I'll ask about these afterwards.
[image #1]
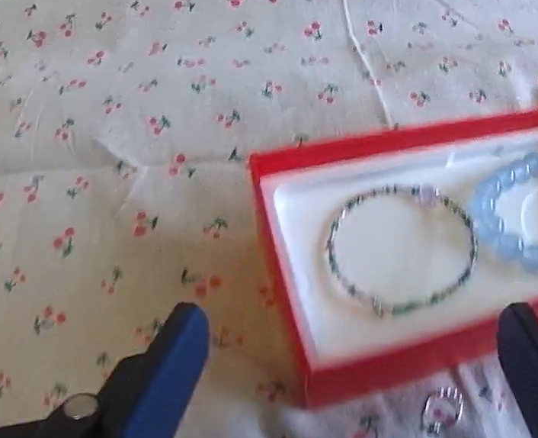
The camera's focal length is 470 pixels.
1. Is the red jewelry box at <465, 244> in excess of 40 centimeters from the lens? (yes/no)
no
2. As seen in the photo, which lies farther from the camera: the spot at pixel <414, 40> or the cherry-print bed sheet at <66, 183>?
the spot at pixel <414, 40>
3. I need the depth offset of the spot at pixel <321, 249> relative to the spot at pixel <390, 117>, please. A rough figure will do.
-7 centimeters
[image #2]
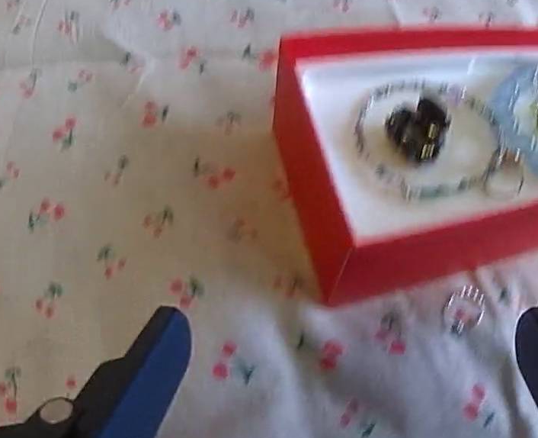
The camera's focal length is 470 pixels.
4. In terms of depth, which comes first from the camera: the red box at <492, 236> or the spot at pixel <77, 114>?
the red box at <492, 236>
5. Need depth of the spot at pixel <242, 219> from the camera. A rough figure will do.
19 centimeters
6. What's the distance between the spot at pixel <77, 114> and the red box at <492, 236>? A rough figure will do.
19 centimeters
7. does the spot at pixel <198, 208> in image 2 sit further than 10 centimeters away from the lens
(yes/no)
yes
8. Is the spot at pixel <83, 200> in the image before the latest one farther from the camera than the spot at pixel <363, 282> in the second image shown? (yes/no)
yes
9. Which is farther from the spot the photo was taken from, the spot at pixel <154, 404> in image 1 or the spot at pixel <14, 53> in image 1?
the spot at pixel <14, 53> in image 1
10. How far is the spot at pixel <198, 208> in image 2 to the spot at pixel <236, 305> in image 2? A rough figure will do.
4 centimeters
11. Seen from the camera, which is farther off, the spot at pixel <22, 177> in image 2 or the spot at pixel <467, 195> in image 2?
the spot at pixel <22, 177> in image 2
